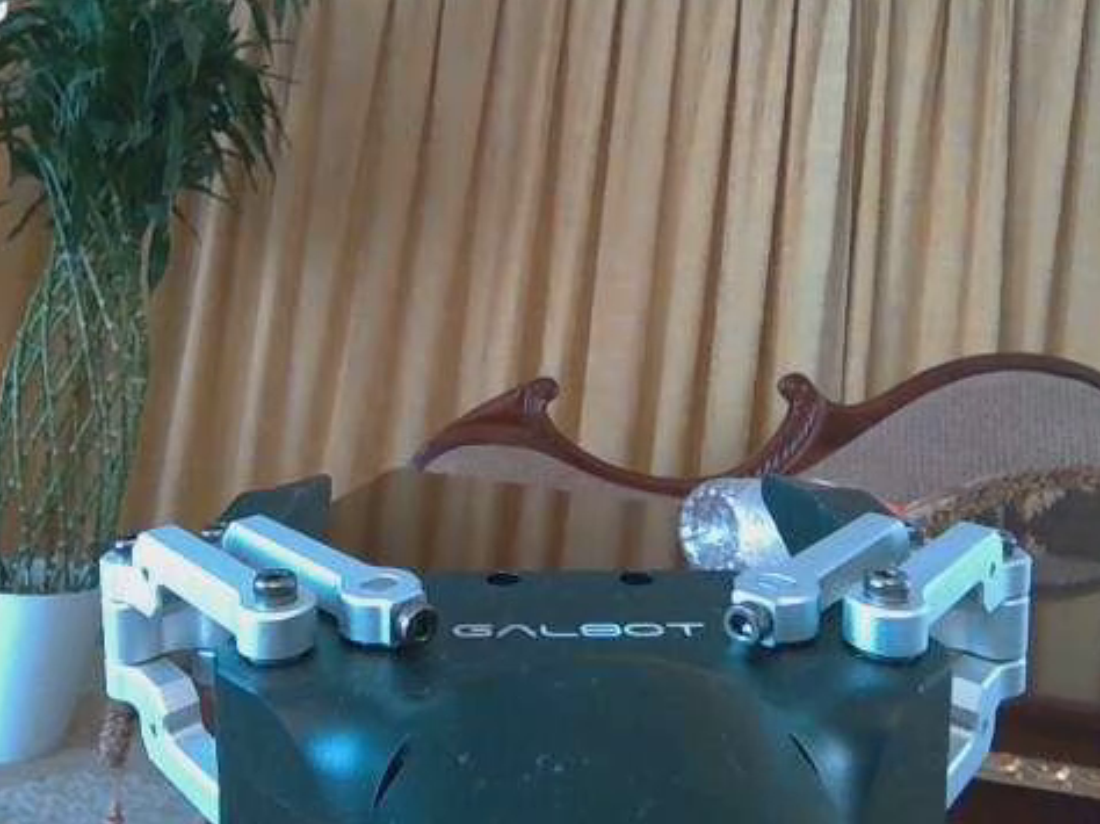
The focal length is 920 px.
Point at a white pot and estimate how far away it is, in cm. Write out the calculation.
Pixel: (22, 651)
Edges: (11, 760), (24, 594)
Apparent size = √((24 - 11)² + (760 - 594)²) = 167 px
Physical size ≈ 34.0 cm
Distance from the camera = focal length × physical size / apparent size = 920 × 34.0 / 167 = 187.3 cm
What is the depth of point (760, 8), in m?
2.607
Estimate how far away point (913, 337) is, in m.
2.553
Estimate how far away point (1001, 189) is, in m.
2.528
